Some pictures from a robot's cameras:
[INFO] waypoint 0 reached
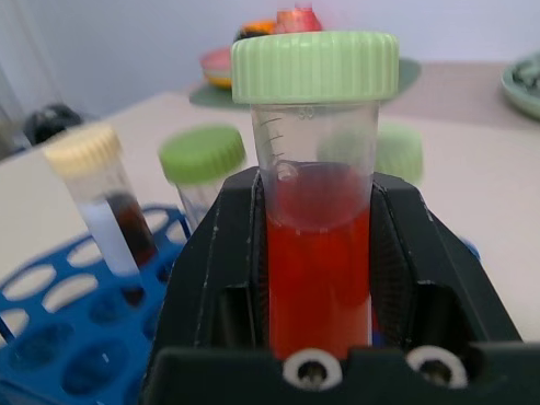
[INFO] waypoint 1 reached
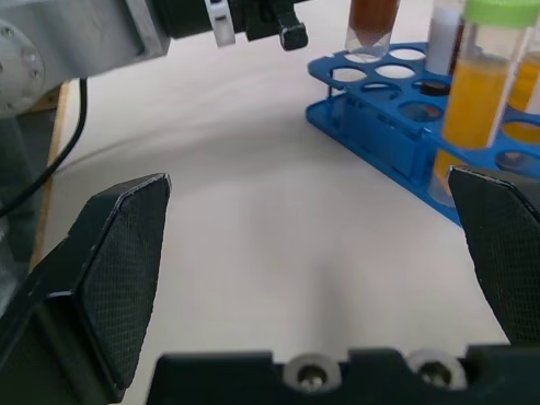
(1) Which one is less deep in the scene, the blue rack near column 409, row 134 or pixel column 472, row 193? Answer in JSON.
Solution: {"result": "pixel column 472, row 193"}
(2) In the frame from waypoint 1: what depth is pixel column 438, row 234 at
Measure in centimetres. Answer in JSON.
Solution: {"result_cm": 23.7}
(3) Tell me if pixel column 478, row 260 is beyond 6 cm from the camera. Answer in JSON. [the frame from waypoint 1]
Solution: {"result": true}
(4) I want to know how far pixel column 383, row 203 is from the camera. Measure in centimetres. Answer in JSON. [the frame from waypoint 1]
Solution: {"result_cm": 25.8}
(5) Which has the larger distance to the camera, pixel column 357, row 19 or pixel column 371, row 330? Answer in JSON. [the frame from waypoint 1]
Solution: {"result": "pixel column 357, row 19"}
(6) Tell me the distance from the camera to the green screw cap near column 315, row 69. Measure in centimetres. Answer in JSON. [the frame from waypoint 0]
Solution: {"result_cm": 6.9}
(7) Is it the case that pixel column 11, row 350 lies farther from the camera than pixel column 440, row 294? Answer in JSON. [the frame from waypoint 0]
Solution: {"result": true}
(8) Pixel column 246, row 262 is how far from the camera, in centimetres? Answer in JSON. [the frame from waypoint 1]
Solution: {"result_cm": 22.8}
